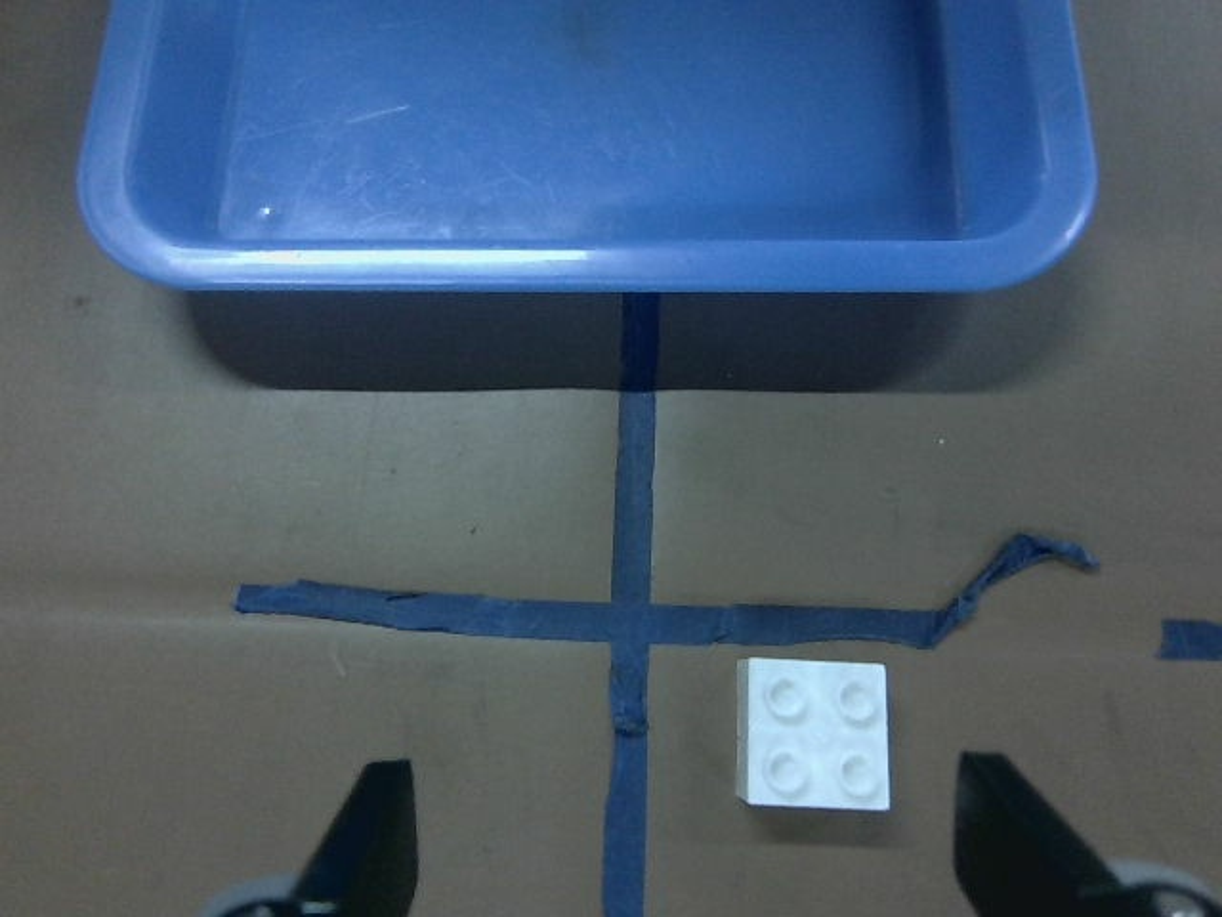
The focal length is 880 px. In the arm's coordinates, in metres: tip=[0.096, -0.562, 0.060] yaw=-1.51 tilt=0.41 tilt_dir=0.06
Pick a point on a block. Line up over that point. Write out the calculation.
Block: at (812, 717)
Going straight down, the gripper lands at: (666, 774)
Error right in the picture ≈ 0.033 m
Error up in the picture ≈ 0.012 m
Picture right, in the arm's axes = (cos(yaw), sin(yaw)) = (cos(-1.51), sin(-1.51)) = (0.061, -0.998)
Picture up, in the arm's axes = (-sin(yaw), cos(yaw)) = (0.998, 0.061)
Move = error right × picture right + error up × picture up = 0.033 × (0.061, -0.998) + 0.012 × (0.998, 0.061) = (0.014, -0.032) m
Target = tip + move = (0.096, -0.562) + (0.014, -0.032) = (0.110, -0.594) m
Distance to move = √(0.014² + (-0.032)²) = 0.035 m
Lined up before the move (within 0.02 m)? 0.035 ≥ 0.02, so no
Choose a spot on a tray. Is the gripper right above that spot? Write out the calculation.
Tray: at (375, 144)
Going straight down, the gripper lands at: (666, 774)
Error right in the picture ≈ -0.082 m
Error up in the picture ≈ 0.181 m
Picture right, in the arm's axes = (cos(yaw), sin(yaw)) = (cos(-1.51), sin(-1.51)) = (0.061, -0.998)
Picture up, in the arm's axes = (-sin(yaw), cos(yaw)) = (0.998, 0.061)
Move = error right × picture right + error up × picture up = -0.082 × (0.061, -0.998) + 0.181 × (0.998, 0.061) = (0.176, 0.093) m
Target = tip + move = (0.096, -0.562) + (0.176, 0.093) = (0.272, -0.469) m
Distance to move = √(0.176² + 0.093²) = 0.199 m
Lined up (within 0.02 m)? 0.199 ≥ 0.02, so no
